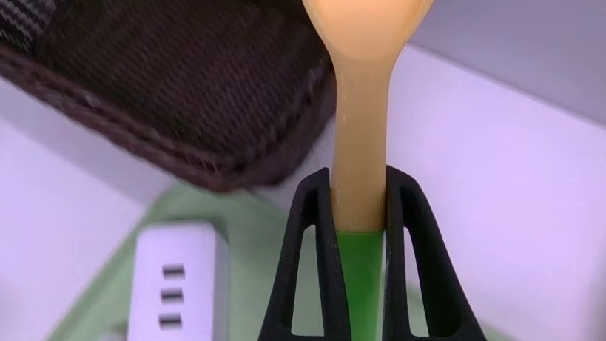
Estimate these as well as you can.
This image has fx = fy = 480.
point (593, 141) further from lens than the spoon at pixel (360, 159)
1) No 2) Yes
2)
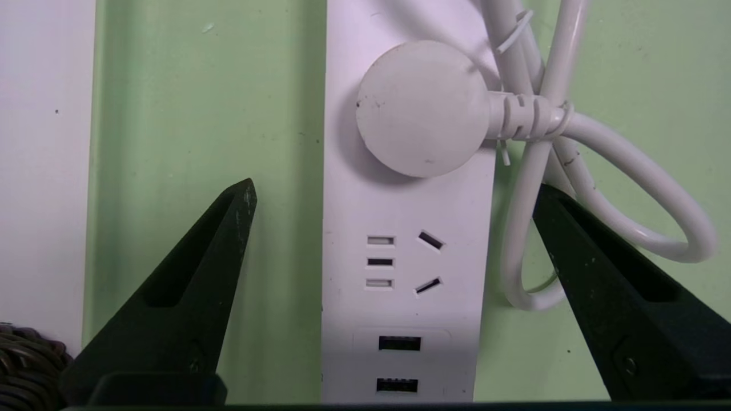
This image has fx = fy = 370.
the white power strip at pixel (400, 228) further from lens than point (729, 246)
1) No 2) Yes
1)
